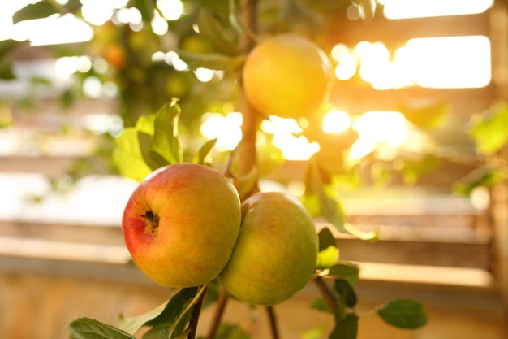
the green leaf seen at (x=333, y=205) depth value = 19.8in
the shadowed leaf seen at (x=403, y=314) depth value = 19.8in
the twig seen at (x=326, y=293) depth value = 19.3in
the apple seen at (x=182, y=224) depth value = 14.8in
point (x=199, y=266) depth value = 14.9in
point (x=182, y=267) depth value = 14.8in
